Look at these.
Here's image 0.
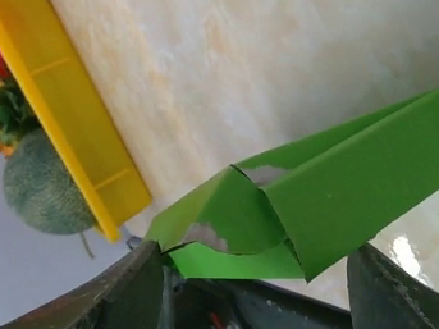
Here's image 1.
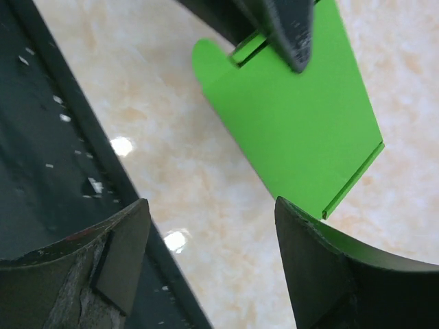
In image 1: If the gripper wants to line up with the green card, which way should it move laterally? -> Right.
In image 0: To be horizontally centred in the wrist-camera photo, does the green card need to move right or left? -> Left.
